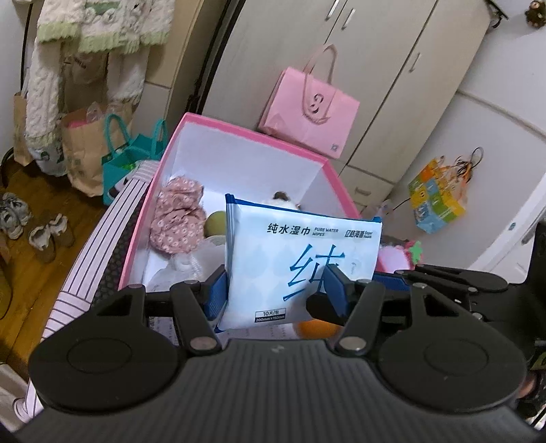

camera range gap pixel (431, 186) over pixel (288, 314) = 75.9 centimetres
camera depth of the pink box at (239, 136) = 31.3 centimetres
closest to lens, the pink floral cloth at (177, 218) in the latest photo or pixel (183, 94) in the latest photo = the pink floral cloth at (177, 218) in the latest photo
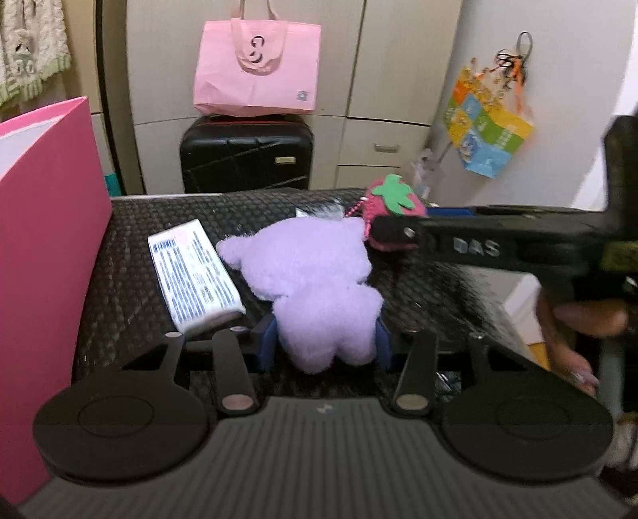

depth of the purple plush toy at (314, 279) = 15.3 centimetres
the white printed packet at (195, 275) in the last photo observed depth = 16.5 centimetres
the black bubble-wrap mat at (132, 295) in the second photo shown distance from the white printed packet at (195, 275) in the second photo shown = 5.8 centimetres
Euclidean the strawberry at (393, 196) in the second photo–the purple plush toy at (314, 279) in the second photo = 9.7 centimetres
